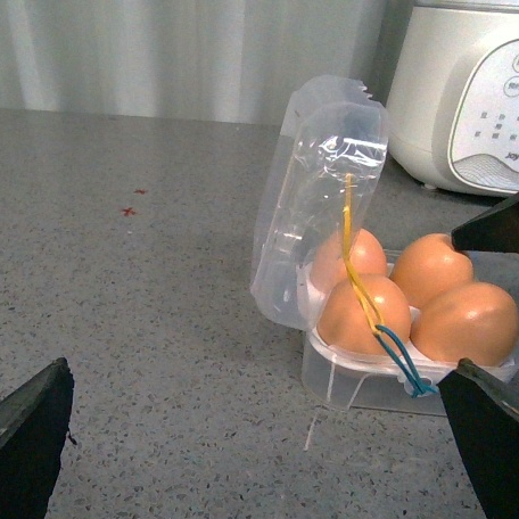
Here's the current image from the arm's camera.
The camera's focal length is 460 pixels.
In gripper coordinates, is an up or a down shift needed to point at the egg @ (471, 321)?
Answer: The gripper should go down.
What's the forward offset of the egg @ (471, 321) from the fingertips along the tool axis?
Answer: It's 87 mm.
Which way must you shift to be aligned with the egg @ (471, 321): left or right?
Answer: Right.
